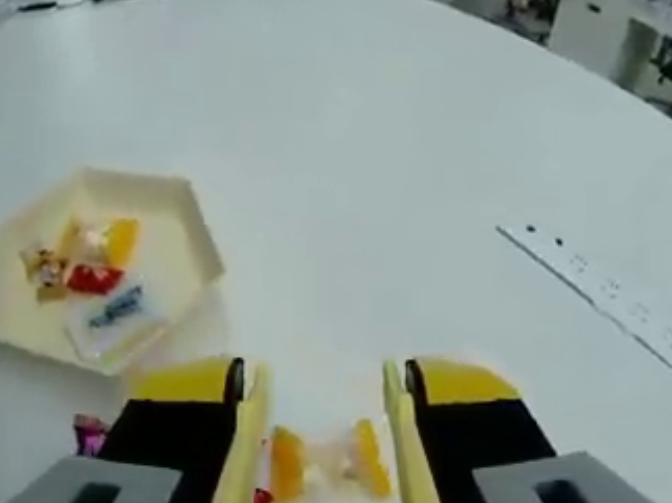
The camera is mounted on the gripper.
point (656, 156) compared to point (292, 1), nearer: point (656, 156)
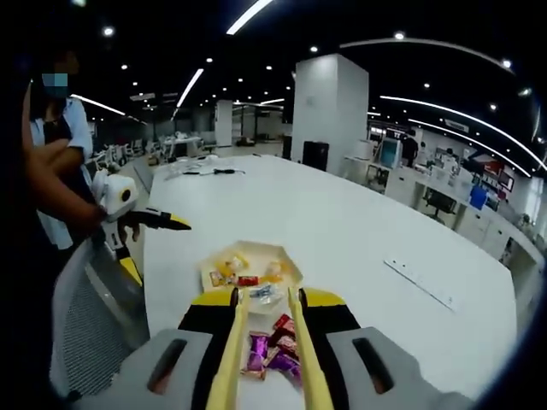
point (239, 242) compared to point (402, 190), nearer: point (239, 242)
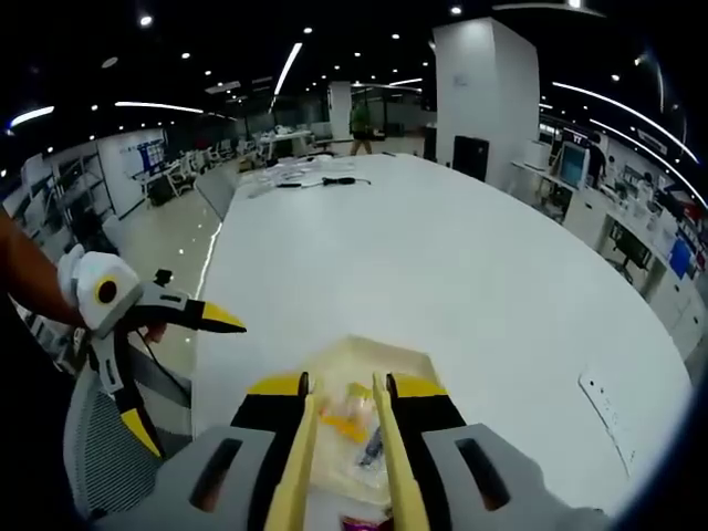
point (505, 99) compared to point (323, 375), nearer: point (323, 375)
